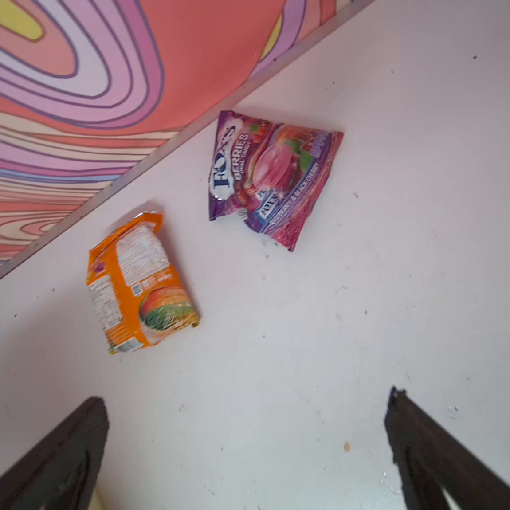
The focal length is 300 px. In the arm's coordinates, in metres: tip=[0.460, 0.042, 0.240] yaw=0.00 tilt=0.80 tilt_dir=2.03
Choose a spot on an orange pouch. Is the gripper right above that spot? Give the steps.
Orange pouch: at (141, 302)
Going straight down, the gripper lands at: (334, 347)
Gap right in the image: about -0.211 m
Gap up in the image: about 0.045 m
Image right, in the arm's axes = (cos(yaw), sin(yaw)) = (cos(0.00), sin(0.00)) = (1.000, 0.000)
Image up, in the arm's axes = (-sin(yaw), cos(yaw)) = (0.000, 1.000)
Move = gap right * image right + gap up * image up = -0.211 * (1.000, 0.000) + 0.045 * (0.000, 1.000) = (-0.211, 0.045) m
Goal = tip + move = (0.460, 0.042) + (-0.211, 0.045) = (0.249, 0.087) m
Distance to move = sqrt((-0.211)^2 + 0.045^2) = 0.216 m
Lined up (within 0.02 m)? 0.216 >= 0.02, so no
